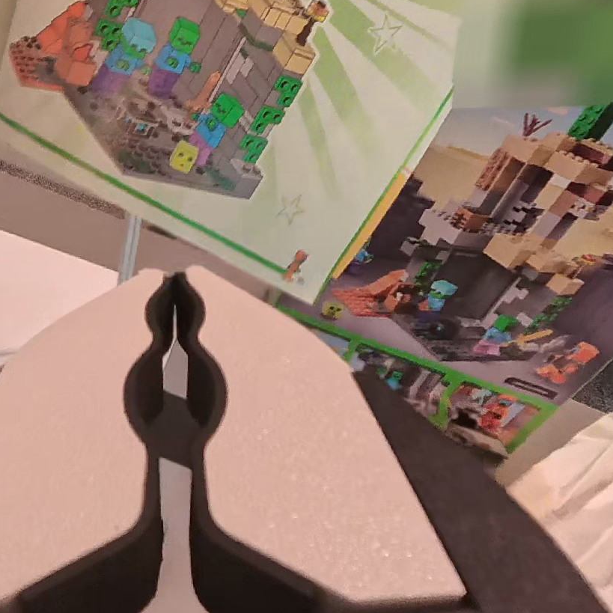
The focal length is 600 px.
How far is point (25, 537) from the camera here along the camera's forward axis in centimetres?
6.4

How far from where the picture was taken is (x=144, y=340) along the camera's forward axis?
0.099 meters

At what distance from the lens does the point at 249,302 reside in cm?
11.3

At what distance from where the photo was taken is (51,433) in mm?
78

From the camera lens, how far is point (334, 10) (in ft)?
0.715
